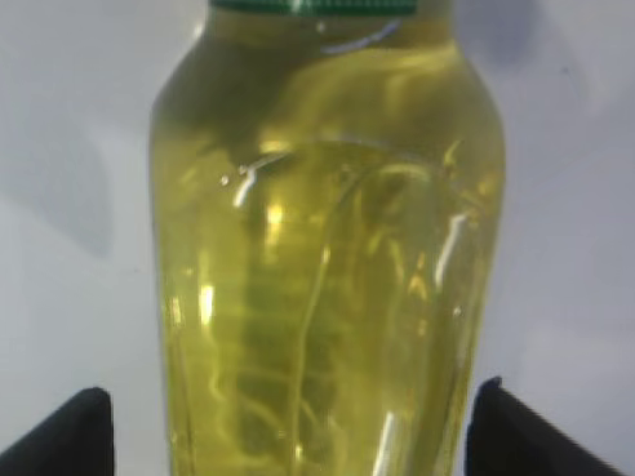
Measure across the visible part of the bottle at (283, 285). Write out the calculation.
Physical size ≈ 8.5 cm
Endpoints: (160, 285), (484, 285)
Apparent size = 484 − 160 = 324 px
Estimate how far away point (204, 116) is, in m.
0.146
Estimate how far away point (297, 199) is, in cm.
14.7
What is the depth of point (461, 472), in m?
0.201
